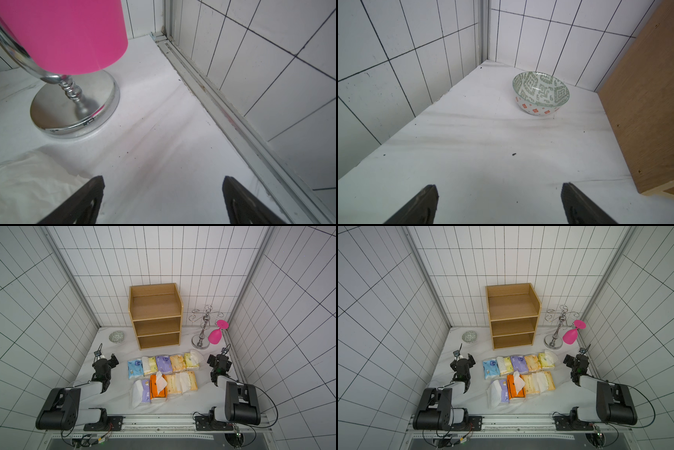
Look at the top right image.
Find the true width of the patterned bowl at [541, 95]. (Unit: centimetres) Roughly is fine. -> Looks like 11 cm.
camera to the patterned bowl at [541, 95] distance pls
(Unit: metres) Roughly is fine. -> It's about 0.32 m away.
